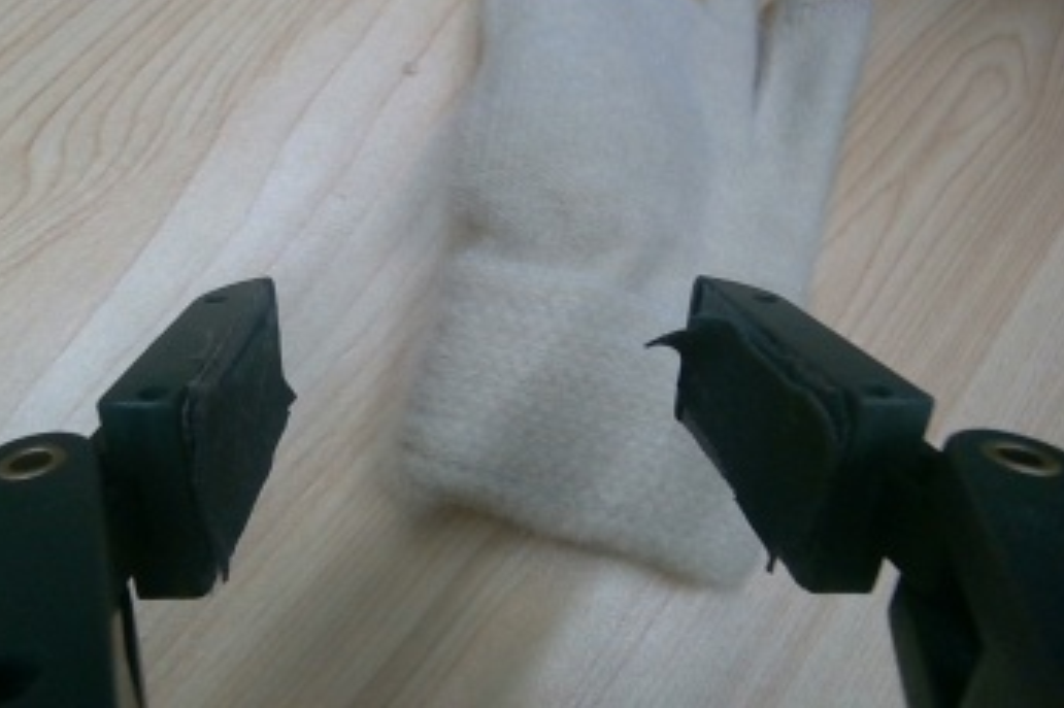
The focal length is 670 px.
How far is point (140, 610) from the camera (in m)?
0.126
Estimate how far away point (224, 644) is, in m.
0.126
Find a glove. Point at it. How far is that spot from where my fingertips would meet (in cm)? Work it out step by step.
Where the fingertips would meet: at (469, 308), depth ≈ 10.8 cm
Glove: at (644, 128), depth ≈ 15.9 cm
Ahead = object depth - fingertip depth = 15.9 - 10.8 = 5.1 cm
Right of the fingertips ≈ 4.4 cm
Down from the fingertips ≈ -4.5 cm
Total distance = √(ahead² + right² + down²) = √(5.1² + 4.4² + (-4.5)²) = 8.1 cm
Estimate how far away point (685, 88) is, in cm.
16.7
